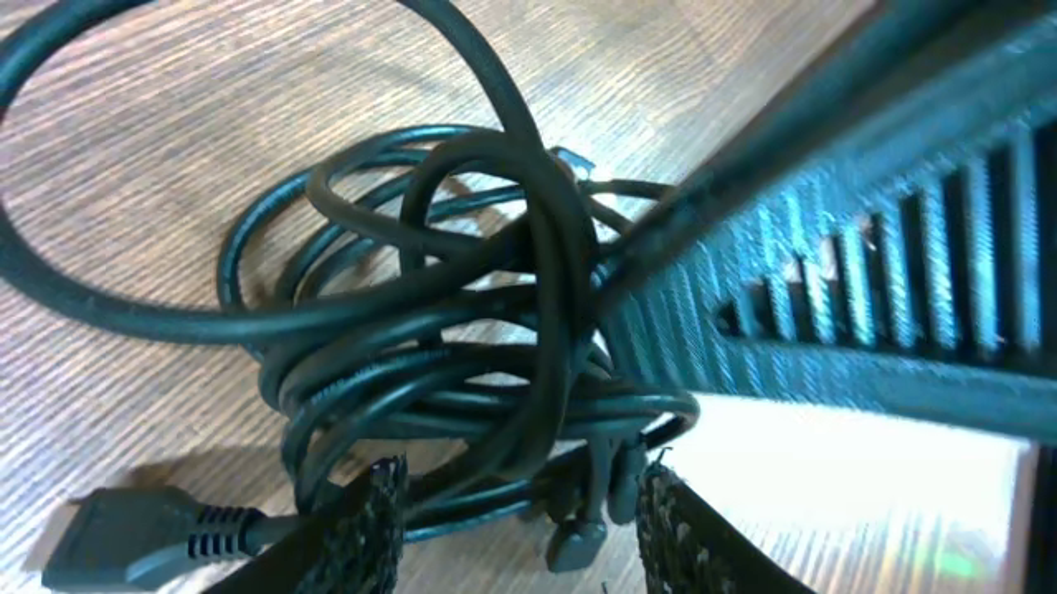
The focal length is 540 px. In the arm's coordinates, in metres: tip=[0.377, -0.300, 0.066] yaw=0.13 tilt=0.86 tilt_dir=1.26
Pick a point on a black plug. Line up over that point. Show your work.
Black plug: pixel (144, 535)
Going straight down, the gripper lands at: (524, 487)
Error right in the image ≈ -0.063 m
Error up in the image ≈ -0.012 m
Image right, in the arm's axes = (cos(yaw), sin(yaw)) = (cos(0.13), sin(0.13)) = (0.992, 0.130)
Image up, in the arm's axes = (-sin(yaw), cos(yaw)) = (-0.130, 0.992)
Move = error right × image right + error up × image up = -0.063 × (0.992, 0.130) + (-0.012) × (-0.130, 0.992) = (-0.061, -0.020) m
Goal = tip + move = (0.377, -0.300) + (-0.061, -0.020) = (0.316, -0.320) m
Length of the move = √((-0.061)² + (-0.020)²) = 0.064 m
Already lined up (within 0.02 m)? 0.064 ≥ 0.02, so no
